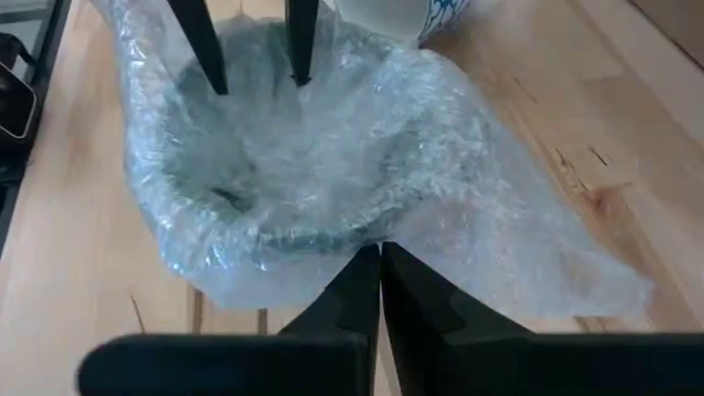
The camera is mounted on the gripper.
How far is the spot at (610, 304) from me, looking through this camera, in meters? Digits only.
0.17
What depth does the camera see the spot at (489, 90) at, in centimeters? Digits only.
25
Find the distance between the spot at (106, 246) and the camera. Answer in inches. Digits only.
8
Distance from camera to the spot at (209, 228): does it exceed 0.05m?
yep
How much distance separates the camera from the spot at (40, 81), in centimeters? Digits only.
25
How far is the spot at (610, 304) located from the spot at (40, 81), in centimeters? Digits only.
38
